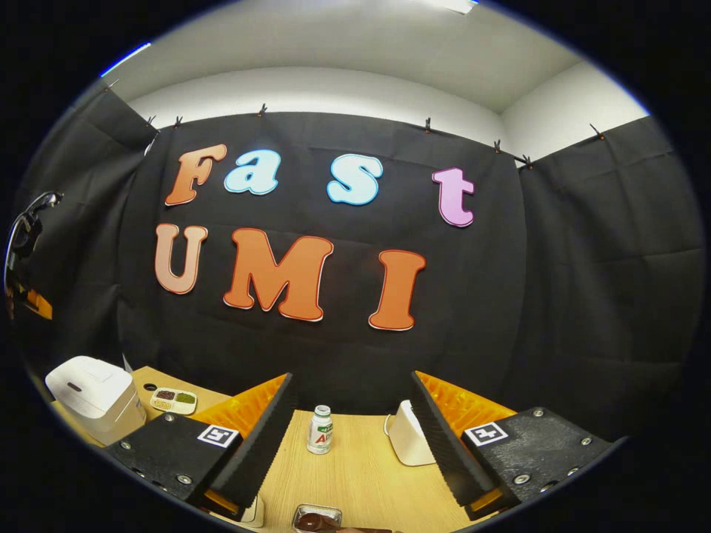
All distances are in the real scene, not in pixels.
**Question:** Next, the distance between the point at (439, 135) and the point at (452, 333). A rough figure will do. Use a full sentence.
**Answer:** The point at (439, 135) and the point at (452, 333) sit about 1004 millimeters from each other.

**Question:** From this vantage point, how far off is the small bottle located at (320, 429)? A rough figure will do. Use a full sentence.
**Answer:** Relative to the camera, the small bottle located at (320, 429) sits at a depth of 433 millimeters.

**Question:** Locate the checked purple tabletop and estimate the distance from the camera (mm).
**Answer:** I don't see any checked purple tabletop in this image.

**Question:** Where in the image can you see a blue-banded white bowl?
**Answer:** I don't see the blue-banded white bowl anywhere in the frame.

